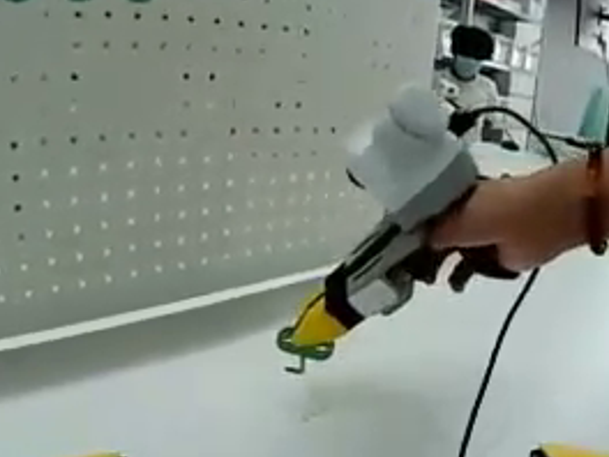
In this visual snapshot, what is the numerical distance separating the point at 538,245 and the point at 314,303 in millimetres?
160

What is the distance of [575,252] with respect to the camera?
0.756m

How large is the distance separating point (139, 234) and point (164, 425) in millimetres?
181

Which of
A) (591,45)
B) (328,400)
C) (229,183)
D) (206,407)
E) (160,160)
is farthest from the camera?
(591,45)

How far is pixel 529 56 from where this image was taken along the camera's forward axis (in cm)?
444.1

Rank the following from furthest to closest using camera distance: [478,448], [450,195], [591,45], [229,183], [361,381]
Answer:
1. [591,45]
2. [229,183]
3. [361,381]
4. [478,448]
5. [450,195]

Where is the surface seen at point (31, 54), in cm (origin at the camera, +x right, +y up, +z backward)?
(-21.3, 13.5, -31.9)

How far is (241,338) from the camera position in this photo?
0.445 meters

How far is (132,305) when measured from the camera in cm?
44.6

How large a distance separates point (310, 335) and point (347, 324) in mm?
31

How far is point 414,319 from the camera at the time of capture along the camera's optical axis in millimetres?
505

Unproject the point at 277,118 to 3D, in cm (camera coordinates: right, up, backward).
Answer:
(-2.7, 11.1, -48.6)

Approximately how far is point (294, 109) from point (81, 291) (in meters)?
0.276

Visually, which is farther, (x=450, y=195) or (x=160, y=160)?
(x=160, y=160)

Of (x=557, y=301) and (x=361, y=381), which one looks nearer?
(x=361, y=381)

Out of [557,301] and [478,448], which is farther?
[557,301]

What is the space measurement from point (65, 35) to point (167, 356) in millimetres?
281

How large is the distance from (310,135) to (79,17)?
0.271 metres

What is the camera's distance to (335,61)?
1.665ft

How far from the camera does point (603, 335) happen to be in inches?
18.87

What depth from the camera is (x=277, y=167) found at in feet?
1.662

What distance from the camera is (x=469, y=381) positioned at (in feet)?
1.308

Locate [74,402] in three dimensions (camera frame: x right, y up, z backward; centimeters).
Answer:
(-17.5, -13.2, -32.6)
